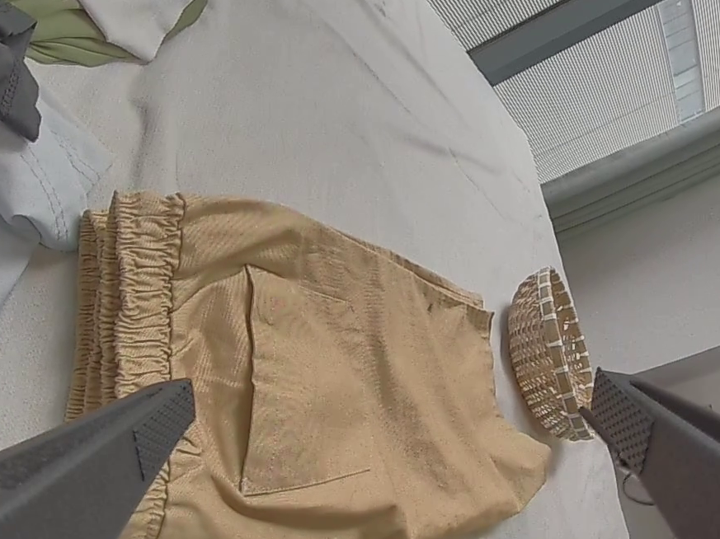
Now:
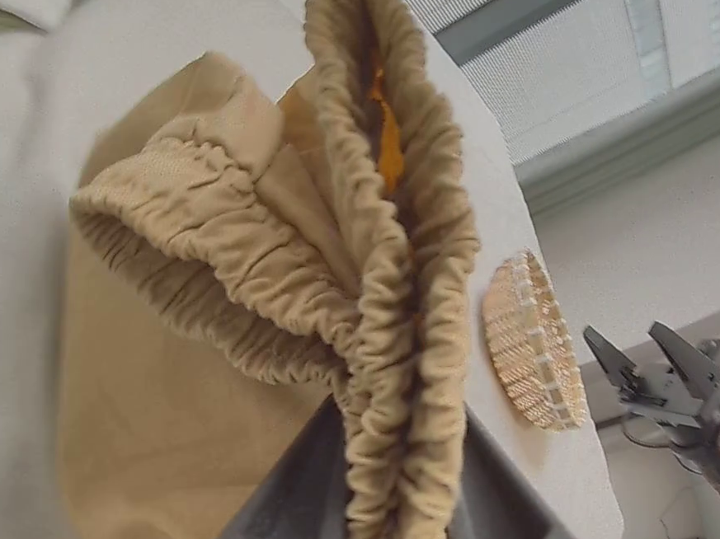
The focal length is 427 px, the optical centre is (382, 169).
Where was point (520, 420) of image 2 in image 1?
[536, 427]
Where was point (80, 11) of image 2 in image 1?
[172, 42]
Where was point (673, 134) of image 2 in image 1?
[702, 157]
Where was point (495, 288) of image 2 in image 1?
[519, 303]
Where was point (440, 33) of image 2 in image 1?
[476, 51]
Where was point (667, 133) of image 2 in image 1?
[696, 156]
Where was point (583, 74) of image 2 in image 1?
[615, 95]
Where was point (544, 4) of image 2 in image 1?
[580, 26]
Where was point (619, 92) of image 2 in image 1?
[650, 113]
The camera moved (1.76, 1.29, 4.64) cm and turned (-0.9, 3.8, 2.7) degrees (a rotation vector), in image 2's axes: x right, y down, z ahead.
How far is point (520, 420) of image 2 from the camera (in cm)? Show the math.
Match in image 1: (536, 427)
Lens distortion: too large to triangulate
Depth ~ 51.2 cm
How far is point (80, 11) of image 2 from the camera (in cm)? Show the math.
Match in image 1: (172, 42)
Lens distortion: too large to triangulate
Depth ~ 23.0 cm
